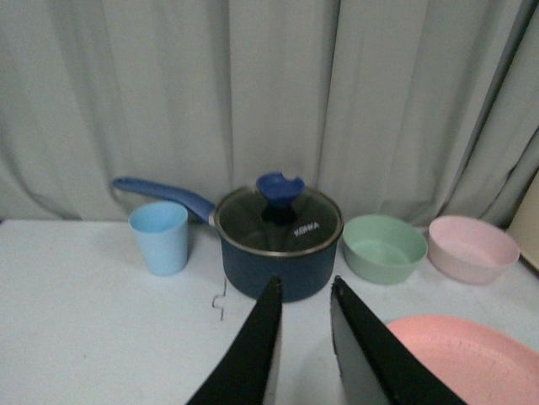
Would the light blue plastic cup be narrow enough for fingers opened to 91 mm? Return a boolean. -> true
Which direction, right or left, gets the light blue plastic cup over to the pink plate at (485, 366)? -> right
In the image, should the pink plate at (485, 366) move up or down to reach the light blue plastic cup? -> up
